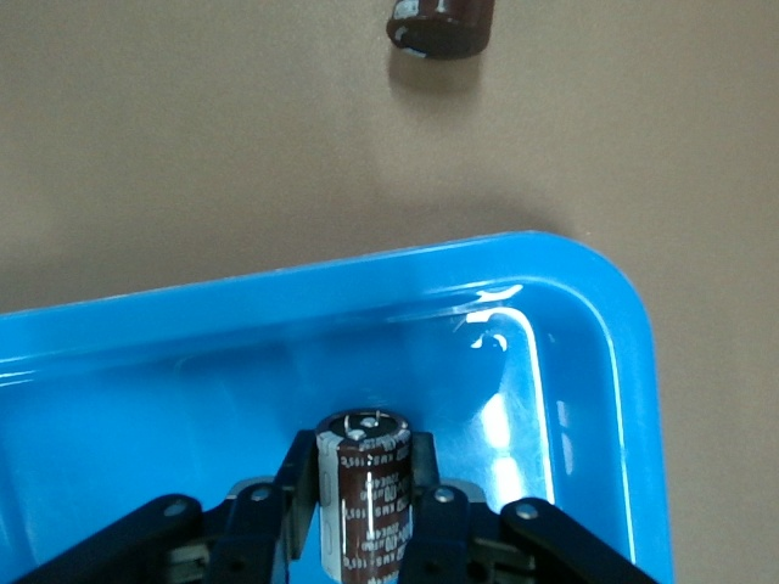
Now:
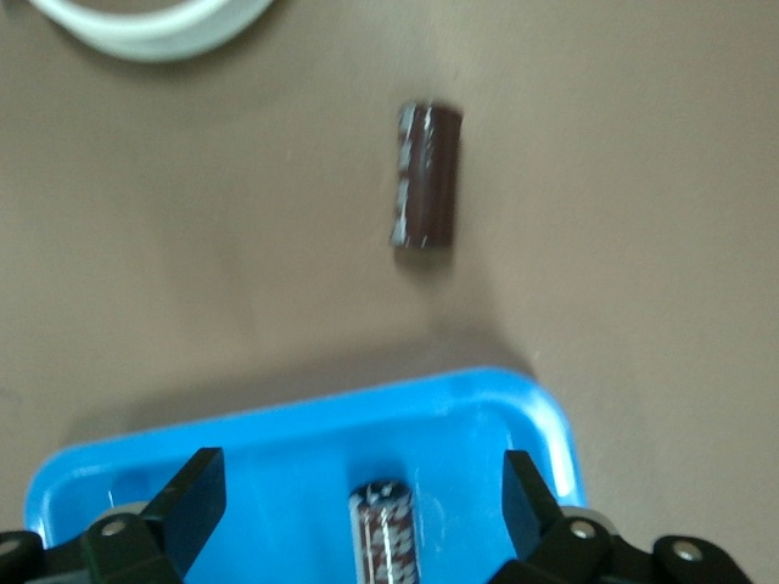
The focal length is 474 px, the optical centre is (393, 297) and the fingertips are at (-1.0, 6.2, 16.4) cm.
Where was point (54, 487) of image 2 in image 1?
out of view
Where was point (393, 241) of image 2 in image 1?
[398, 15]
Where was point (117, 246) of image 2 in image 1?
out of view
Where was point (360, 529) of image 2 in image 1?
[339, 481]
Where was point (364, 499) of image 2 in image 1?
[343, 437]
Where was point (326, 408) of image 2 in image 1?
[280, 284]
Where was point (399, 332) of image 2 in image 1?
[391, 190]
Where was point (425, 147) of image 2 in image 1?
out of view
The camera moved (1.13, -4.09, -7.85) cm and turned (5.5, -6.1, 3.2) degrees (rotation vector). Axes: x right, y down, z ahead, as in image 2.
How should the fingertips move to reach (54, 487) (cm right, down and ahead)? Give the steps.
Same point in image 1: out of view, so can't triangulate
Estimated depth ≈ 22.5 cm
Right of the camera ≈ -16.3 cm
Down from the camera ≈ 9.1 cm
Offset = (right, down, depth) - fingertips = (-16.3, 9.1, 22.5) - (-1.0, 6.2, 16.4) = (-15.3, 2.9, 6.1) cm
Between the fingers? no
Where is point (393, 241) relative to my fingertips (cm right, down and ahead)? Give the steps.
Same point in image 1: (398, 15)
Lens distortion: small
Corrected for the turn = (398, 15) rotated by (-5.5, 6.1, -3.2) degrees = (433, 71)
Parallax in y = 71 - 241 = -170 px
Pixels from centre = 71 - 297 = -226 px
Depth = (focal length · move down - pixels from centre · move ahead) / parallax = (474 · (-4.09) - (-226) · (-7.85)) / (-170) = (-1938.66 - 1774.1) / (-170) = -3712.76 / (-170) = 21.8 cm
Right of the camera = (x - centre x) · depth / focal length = (393 - 393) · 21.8 / 474 = 0.0 cm
Down from the camera = (y - centre y) · depth / focal length = (241 - 297) · 21.8 / 474 = -2.6 cm
Offset = (right, down, depth) - fingertips = (0.0, -2.6, 21.8) - (-1.0, 6.2, 16.4) = (1.0, -8.8, 5.4) cm
Between the fingers? no
